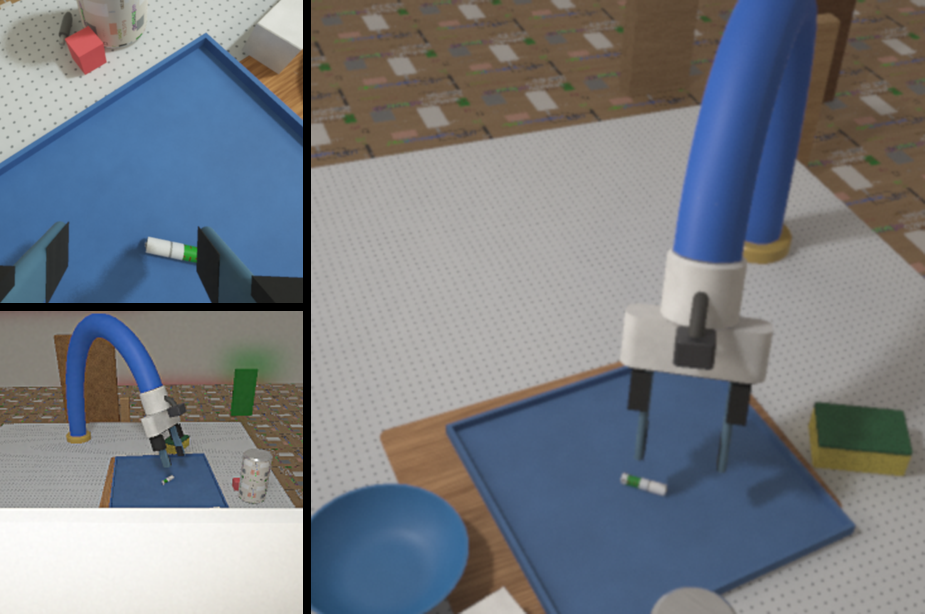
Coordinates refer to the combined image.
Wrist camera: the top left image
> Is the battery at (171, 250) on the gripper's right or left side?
Right, that's it.
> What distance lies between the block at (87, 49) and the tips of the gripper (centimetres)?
16.5 centimetres.
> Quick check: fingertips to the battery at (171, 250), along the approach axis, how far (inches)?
About 1.5 inches.
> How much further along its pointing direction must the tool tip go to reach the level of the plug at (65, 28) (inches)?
About 4.5 inches along the axis.
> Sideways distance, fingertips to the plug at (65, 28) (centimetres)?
That's 6.9 centimetres left.
